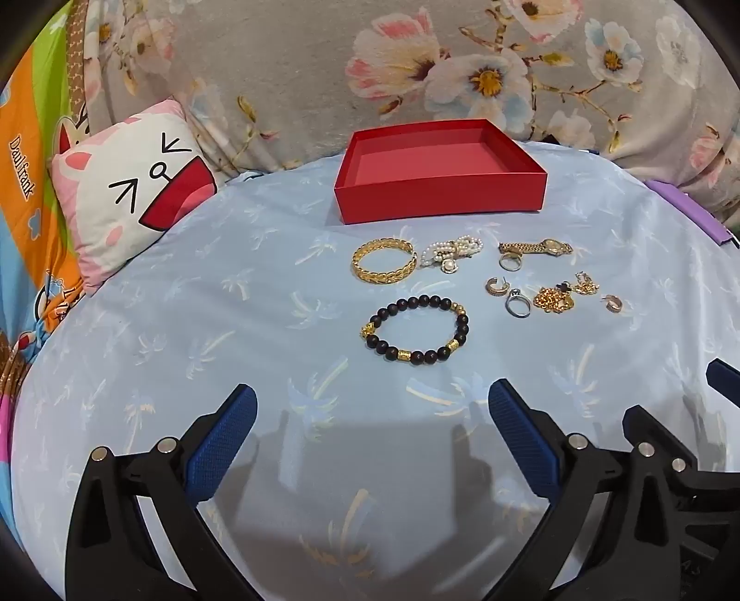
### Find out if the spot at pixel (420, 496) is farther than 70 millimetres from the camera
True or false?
true

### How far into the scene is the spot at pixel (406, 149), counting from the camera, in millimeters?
454 millimetres

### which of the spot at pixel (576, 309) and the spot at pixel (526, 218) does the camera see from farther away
the spot at pixel (526, 218)

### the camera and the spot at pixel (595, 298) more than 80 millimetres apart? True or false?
true

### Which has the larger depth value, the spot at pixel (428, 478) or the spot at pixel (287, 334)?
the spot at pixel (287, 334)

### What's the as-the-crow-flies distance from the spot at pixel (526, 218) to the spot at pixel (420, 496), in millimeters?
296 millimetres

